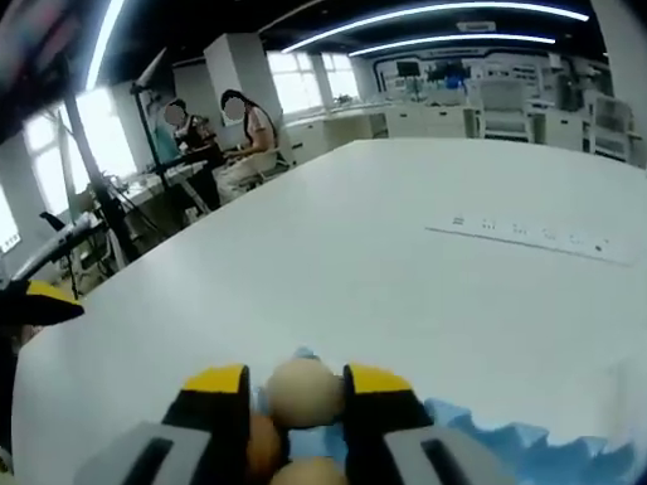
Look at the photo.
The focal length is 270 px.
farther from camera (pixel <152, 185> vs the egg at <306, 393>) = pixel <152, 185>
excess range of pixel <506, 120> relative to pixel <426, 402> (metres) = 1.50
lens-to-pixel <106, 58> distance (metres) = 2.05
